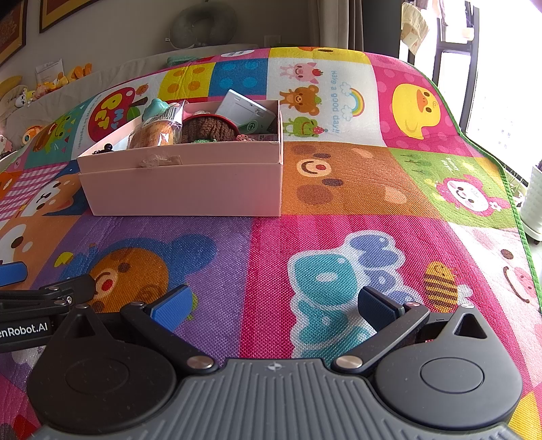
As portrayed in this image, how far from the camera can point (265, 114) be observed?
32.6 cm

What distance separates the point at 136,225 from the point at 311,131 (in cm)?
30.4

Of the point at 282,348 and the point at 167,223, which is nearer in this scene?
the point at 282,348

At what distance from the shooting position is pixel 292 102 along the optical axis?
38.4 centimetres

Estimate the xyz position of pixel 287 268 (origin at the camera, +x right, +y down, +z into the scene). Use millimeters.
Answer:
(9, 27, 175)

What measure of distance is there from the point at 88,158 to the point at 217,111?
0.185m

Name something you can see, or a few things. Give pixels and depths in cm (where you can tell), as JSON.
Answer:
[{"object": "pink cardboard box", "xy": [190, 189], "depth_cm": 20.2}, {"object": "white card", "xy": [245, 113], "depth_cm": 31.9}, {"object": "white pot", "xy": [533, 210]}, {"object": "neck pillow", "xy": [203, 24], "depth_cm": 85.1}, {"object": "wrapped bread bun", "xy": [154, 134], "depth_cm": 20.8}]

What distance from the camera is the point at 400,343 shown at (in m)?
0.064

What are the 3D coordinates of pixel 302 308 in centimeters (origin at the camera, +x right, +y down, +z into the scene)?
(1.7, 4.9, 14.9)

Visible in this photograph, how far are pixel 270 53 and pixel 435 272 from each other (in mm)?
464

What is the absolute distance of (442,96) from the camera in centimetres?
38.7

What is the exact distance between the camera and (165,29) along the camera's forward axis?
879 mm

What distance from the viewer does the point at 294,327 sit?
0.138 meters

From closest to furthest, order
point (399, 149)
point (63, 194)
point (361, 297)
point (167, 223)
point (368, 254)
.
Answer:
point (361, 297) → point (368, 254) → point (167, 223) → point (63, 194) → point (399, 149)

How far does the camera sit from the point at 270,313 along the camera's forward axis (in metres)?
0.147

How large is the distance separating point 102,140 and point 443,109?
57.8 cm

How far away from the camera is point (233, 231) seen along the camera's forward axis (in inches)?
8.14

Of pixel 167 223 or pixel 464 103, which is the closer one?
pixel 167 223
